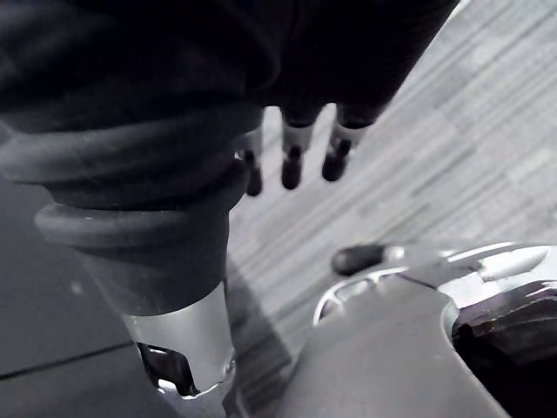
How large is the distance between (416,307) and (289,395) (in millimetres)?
70

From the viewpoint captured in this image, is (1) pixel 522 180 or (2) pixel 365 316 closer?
(2) pixel 365 316

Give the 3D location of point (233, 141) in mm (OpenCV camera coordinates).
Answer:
(-9, -18, 62)

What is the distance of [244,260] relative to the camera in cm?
62.3

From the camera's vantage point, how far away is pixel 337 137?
0.155 m

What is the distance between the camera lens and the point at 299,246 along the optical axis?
1.897 feet

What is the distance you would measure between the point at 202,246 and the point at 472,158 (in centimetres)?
58.4

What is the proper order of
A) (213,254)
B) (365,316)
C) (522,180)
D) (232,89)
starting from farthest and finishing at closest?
(522,180)
(365,316)
(213,254)
(232,89)

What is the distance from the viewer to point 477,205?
0.477 m

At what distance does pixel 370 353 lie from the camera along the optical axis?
0.334ft

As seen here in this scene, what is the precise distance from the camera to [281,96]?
0.275 feet

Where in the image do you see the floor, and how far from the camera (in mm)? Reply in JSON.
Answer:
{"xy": [452, 131], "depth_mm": 503}

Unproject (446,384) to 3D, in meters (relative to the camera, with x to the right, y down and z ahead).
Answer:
(0.048, 0.045, 0.071)

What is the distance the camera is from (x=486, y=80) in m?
0.494

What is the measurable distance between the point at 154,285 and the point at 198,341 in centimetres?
2.6

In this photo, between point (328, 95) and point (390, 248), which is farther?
point (390, 248)

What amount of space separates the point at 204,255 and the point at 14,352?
291mm

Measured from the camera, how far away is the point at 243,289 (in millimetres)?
615
